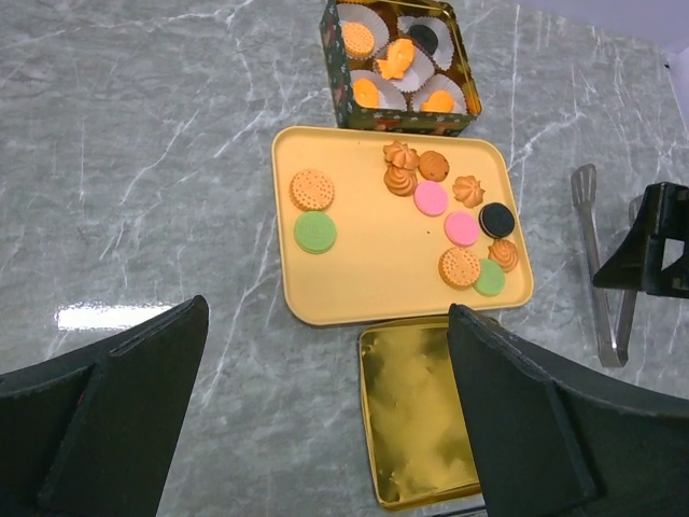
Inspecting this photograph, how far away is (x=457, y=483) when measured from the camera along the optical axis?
0.421 m

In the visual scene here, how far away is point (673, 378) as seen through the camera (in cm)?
56.0

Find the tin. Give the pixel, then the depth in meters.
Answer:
(398, 120), 0.481 meters

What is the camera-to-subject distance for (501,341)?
10.5 centimetres

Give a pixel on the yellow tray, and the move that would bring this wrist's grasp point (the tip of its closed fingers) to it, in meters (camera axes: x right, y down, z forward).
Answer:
(355, 280), offset (0.020, 0.003, 0.299)

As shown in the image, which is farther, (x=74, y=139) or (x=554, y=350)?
(x=554, y=350)

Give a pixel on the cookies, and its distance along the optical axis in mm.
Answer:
[431,198], 502 mm

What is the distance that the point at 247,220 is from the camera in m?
0.431

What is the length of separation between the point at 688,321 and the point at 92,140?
793 millimetres

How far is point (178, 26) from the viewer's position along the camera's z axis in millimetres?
469

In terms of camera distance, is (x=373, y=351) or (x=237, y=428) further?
(x=373, y=351)

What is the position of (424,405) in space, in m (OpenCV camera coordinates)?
(0.085, 0.149, 0.435)

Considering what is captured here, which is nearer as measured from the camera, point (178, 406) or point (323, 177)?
point (178, 406)

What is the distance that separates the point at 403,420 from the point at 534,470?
36.2cm

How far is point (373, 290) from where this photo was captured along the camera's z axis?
0.451 meters

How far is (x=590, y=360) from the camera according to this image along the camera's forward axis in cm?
52.5

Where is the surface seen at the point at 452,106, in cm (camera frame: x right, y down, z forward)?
(14.1, -19.9, 53.9)

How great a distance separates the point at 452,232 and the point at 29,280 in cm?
42.5

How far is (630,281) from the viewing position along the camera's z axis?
1.336 ft

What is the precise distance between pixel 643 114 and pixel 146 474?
87.5 cm
